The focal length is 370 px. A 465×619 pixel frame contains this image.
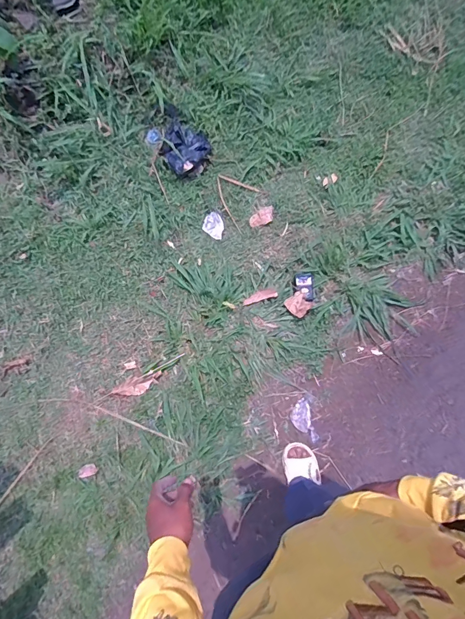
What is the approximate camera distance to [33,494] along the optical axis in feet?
4.311

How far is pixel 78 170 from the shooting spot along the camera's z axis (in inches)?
60.74

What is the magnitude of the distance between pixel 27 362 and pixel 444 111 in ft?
6.870

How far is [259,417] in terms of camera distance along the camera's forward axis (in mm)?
1327

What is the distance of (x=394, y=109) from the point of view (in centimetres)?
172.1

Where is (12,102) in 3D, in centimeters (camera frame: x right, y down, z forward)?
(-87.6, -82.8, 148.2)

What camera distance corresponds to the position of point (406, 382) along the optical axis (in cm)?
131.7

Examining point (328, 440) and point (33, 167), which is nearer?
point (328, 440)

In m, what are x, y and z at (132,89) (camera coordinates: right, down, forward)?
(-0.449, -0.984, 1.664)

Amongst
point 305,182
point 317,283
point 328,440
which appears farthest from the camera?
point 305,182

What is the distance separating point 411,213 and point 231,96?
94.7 centimetres

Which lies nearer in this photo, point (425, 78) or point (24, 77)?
point (24, 77)

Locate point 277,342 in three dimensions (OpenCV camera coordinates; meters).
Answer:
(0.169, 0.123, 1.404)

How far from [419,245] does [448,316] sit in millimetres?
293

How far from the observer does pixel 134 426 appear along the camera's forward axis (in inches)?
53.38

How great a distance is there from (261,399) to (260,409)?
0.124 feet

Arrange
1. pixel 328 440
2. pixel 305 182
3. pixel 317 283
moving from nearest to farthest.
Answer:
pixel 328 440, pixel 317 283, pixel 305 182

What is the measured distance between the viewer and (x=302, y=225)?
62.41 inches

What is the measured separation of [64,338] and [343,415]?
1.095 m

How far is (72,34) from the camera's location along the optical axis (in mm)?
1621

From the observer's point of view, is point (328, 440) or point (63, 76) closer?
point (328, 440)

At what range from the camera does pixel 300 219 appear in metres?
1.593

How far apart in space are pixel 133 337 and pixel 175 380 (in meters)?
0.249
